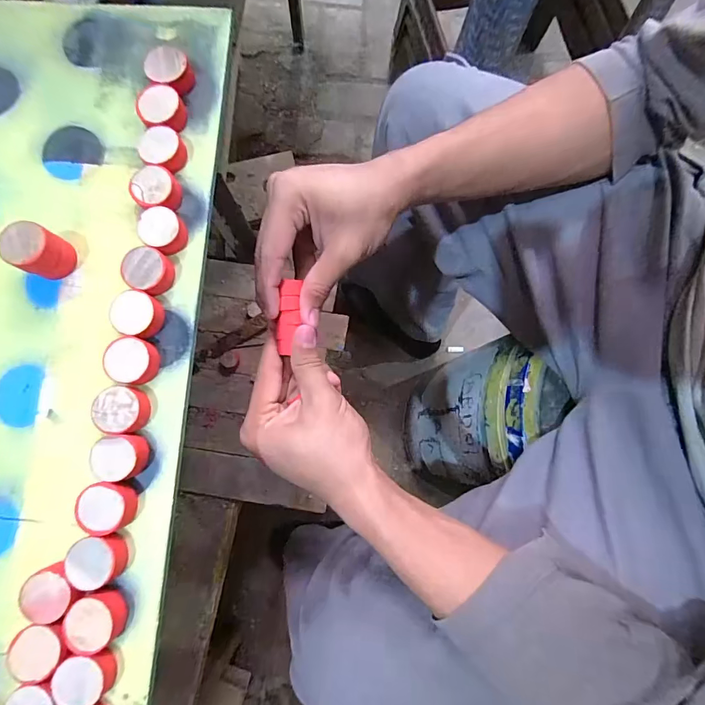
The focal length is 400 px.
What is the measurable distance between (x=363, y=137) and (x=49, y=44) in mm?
811

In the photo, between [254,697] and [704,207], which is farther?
[254,697]

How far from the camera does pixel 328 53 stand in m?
0.979

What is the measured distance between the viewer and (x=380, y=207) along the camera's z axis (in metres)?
0.267

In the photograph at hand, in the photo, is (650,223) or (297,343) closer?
(297,343)

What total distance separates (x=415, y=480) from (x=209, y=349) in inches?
18.59

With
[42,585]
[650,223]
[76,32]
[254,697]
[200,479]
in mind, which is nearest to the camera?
[42,585]

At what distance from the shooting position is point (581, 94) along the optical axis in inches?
11.70

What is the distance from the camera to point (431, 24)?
2.275ft

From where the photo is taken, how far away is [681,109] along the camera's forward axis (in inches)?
10.82

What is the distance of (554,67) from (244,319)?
1044mm

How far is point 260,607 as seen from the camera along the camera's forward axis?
0.756 metres

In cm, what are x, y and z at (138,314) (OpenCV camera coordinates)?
(-10.2, -1.8, 19.2)

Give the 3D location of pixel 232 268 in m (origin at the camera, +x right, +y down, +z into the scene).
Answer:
(-0.167, -0.117, 0.564)

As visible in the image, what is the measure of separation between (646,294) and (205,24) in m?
0.368

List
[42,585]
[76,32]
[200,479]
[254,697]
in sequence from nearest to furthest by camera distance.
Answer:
[42,585], [76,32], [200,479], [254,697]

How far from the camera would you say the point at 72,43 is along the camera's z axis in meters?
0.228

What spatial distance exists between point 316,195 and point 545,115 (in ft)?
0.610

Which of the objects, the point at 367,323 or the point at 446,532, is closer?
the point at 446,532

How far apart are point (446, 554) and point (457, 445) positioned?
0.321m

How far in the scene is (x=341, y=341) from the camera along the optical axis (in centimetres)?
54.6

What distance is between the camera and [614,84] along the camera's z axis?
29.2cm

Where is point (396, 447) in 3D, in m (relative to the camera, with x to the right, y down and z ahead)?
(0.087, 0.190, 0.801)
